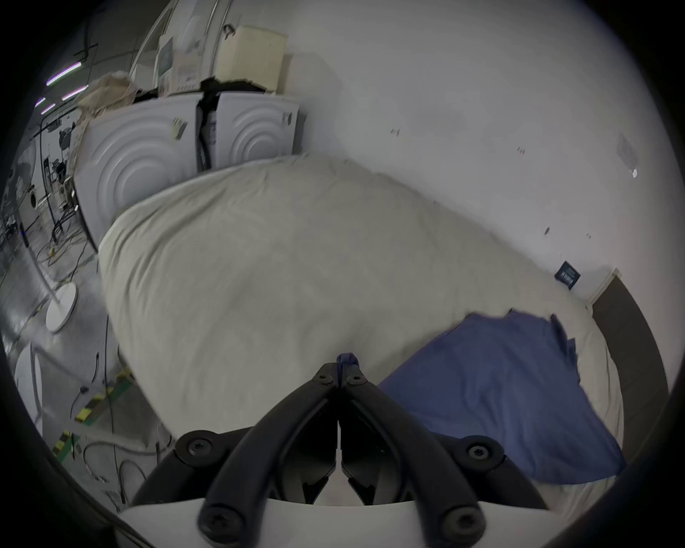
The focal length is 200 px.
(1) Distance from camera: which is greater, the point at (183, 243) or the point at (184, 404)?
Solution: point at (183, 243)
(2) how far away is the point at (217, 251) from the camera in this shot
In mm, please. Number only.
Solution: 321
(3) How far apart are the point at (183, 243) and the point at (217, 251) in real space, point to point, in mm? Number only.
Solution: 89
